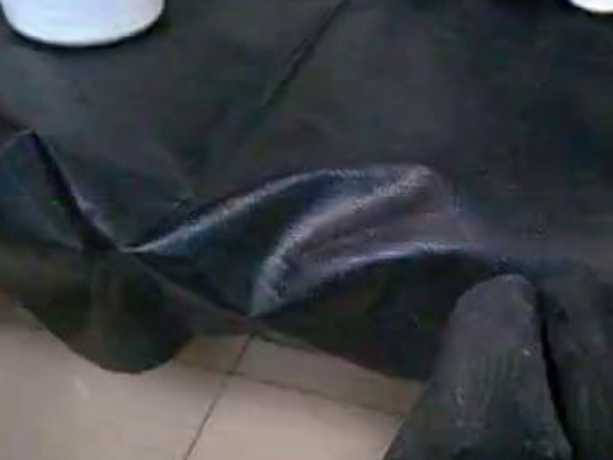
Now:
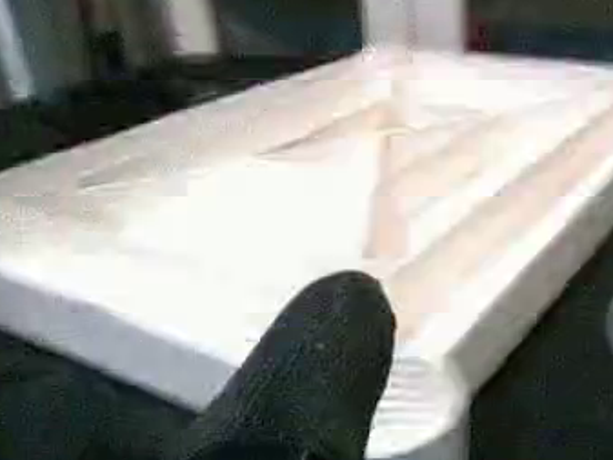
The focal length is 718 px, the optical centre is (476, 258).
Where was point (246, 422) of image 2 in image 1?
on the gripper
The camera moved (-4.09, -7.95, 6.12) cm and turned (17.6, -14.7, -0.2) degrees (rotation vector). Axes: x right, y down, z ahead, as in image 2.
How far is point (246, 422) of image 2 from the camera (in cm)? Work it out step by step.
In image 1: it moves with the camera, so can't triangulate
Depth by eye ≈ 7.6 cm
